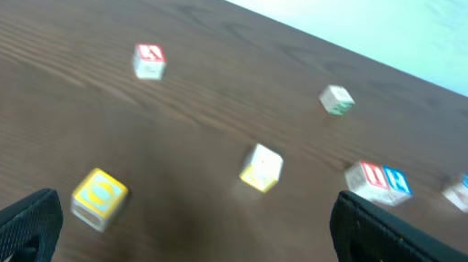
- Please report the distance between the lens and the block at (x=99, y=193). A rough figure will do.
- 9 in
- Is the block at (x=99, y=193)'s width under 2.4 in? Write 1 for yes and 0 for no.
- 1
